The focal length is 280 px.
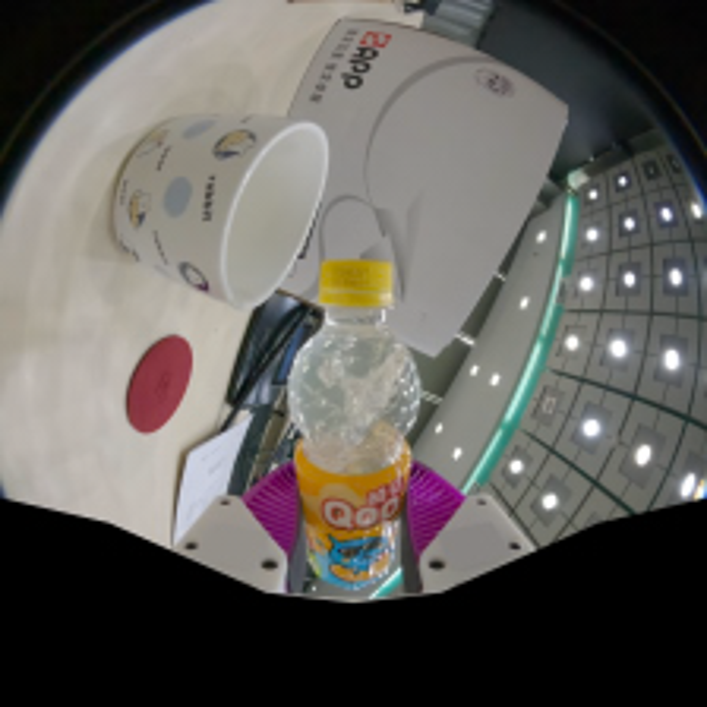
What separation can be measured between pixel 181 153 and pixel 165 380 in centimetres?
18.4

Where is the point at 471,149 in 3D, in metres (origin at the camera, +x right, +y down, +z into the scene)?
(0.089, -0.153, 0.150)

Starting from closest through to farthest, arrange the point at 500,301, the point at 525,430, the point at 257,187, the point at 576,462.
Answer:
the point at 257,187 < the point at 576,462 < the point at 525,430 < the point at 500,301

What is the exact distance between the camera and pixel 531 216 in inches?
151.56

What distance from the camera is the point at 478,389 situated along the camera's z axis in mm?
4045

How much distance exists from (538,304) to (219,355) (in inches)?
157.57

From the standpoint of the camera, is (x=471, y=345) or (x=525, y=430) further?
(x=471, y=345)

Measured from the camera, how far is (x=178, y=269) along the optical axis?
8.8 cm

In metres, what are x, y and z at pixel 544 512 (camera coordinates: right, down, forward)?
(1.693, 1.424, 1.656)

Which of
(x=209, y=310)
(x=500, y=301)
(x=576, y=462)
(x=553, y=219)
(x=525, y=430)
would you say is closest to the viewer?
(x=209, y=310)

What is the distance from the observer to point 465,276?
21.2 cm

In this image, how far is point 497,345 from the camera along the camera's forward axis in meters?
3.992

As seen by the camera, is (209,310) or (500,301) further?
(500,301)

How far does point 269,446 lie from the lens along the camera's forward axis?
1.648 meters

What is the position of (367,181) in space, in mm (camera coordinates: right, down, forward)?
(11, -135, 187)

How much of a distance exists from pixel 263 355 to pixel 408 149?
0.317 m

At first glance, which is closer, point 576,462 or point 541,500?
point 576,462

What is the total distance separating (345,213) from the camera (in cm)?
20.7

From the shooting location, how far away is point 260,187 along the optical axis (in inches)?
5.44

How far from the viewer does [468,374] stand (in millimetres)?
4617

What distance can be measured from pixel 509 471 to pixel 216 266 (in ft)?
10.898

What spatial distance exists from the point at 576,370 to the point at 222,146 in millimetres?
3092

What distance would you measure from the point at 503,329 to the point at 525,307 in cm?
57.6
